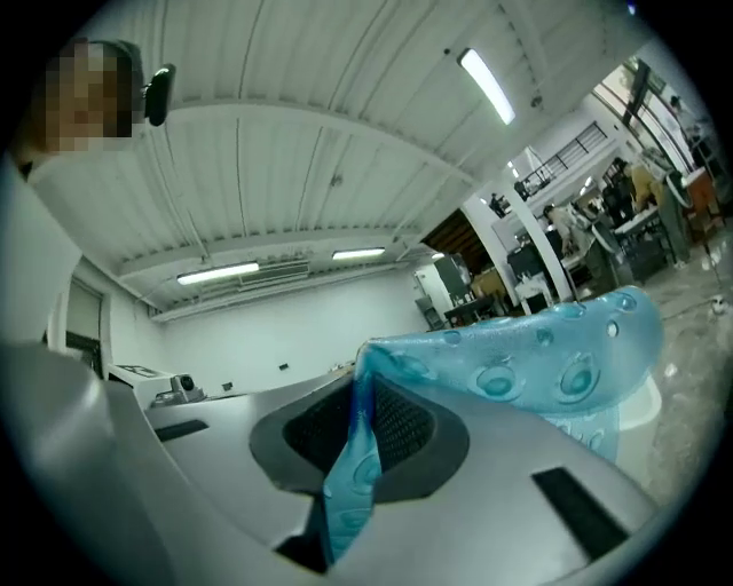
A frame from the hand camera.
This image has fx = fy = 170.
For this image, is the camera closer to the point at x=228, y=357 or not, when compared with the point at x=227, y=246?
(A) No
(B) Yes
A
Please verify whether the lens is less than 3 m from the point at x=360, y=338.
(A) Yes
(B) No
B
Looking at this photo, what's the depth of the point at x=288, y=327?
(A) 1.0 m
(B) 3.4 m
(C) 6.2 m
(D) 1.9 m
B
